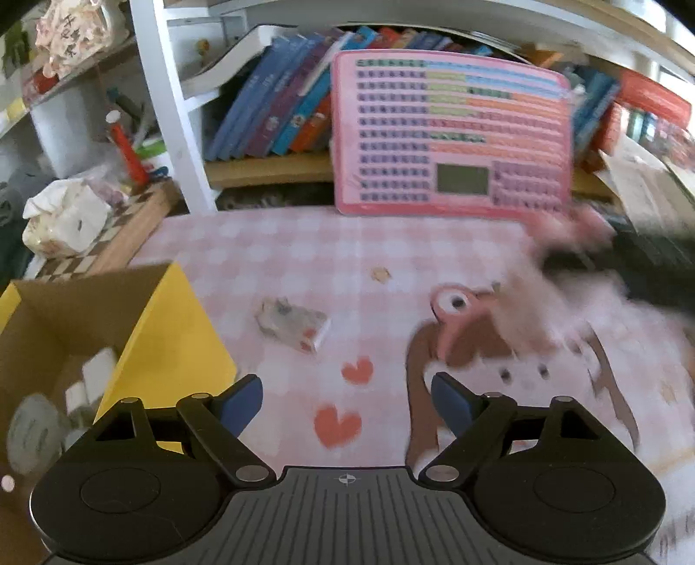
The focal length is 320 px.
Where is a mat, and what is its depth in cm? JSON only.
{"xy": [348, 261], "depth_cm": 34.0}
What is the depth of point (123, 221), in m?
0.37
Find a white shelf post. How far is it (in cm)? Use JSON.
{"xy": [174, 113], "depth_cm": 33.3}
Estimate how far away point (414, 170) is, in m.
0.37
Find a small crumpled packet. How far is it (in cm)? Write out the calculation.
Pixel: (293, 324)
Edges: (282, 342), (299, 306)
Apparent size = √((299 − 282)² + (342 − 306)²) = 40 px
Actual size ≈ 3.5 cm
Distance = focal length × actual size / apparent size = 320 × 3.5 / 40 = 28.0 cm
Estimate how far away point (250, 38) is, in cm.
29.8
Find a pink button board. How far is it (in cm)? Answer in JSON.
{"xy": [452, 139], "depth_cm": 34.8}
